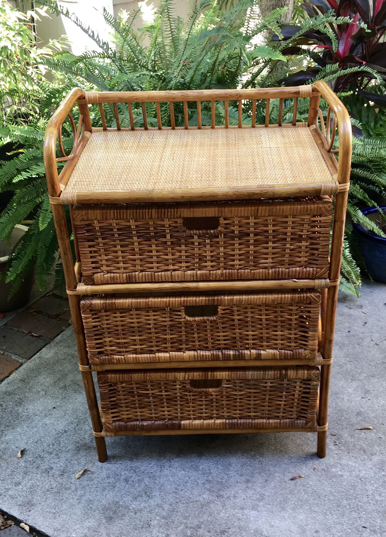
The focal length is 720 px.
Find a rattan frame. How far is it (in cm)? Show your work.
Location: (223, 194)
Opposite edges: (60, 237), (344, 207)
Size in the image = sqrt((344 - 60)^2 + (237 - 207)^2) = 286 px
Physical size ≈ 53.7 cm
Distance from the camera = focal length * physical size / size in the image = 720 * 53.7 / 286 = 135.2 cm
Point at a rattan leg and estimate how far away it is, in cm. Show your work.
Location: (79, 324)
Opposite edges: (53, 204), (103, 462)
Size in the image = sqrt((103 - 53)^2 + (462 - 204)^2) = 263 px
Physical size ≈ 50.7 cm
Distance from the camera = focal length * physical size / size in the image = 720 * 50.7 / 263 = 138.8 cm
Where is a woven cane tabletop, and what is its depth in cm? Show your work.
Location: (197, 162)
Opposite edges: (73, 171), (324, 160)
Size in the image = sqrt((324 - 73)^2 + (171 - 160)^2) = 251 px
Physical size ≈ 47.2 cm
Distance from the camera = focal length * physical size / size in the image = 720 * 47.2 / 251 = 135.4 cm
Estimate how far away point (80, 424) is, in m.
1.66
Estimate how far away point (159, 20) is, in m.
1.81
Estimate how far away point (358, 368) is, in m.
1.80
